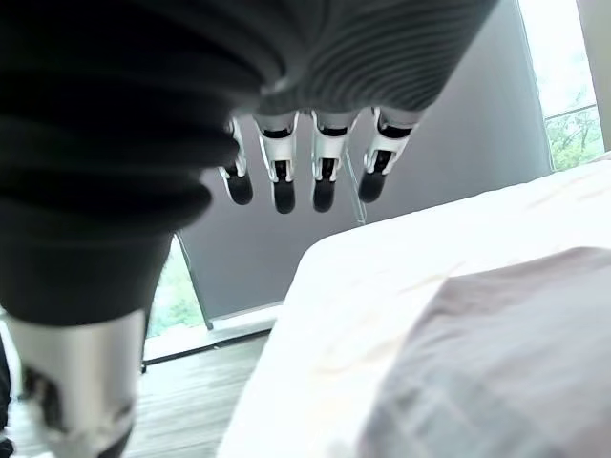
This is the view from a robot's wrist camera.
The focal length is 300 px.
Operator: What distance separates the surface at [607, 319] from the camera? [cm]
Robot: The depth is 16 cm.
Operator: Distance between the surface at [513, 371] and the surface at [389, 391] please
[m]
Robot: ~0.06 m
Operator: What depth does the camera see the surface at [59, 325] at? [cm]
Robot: It's roughly 7 cm from the lens.
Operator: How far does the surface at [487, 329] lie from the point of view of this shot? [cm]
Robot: The depth is 18 cm.
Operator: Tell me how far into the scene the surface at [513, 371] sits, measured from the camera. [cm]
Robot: Somewhere near 14 cm.
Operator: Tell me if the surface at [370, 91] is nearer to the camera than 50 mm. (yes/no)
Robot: no
